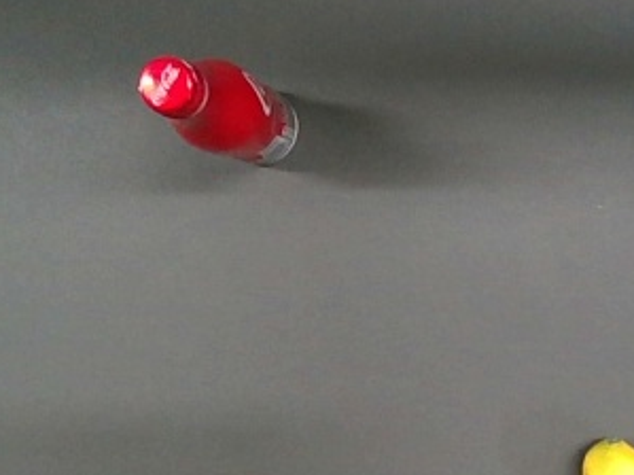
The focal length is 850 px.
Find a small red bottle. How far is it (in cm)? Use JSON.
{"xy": [221, 109], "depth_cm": 44.0}
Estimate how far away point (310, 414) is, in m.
0.618
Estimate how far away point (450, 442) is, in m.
0.618
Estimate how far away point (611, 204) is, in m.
0.599
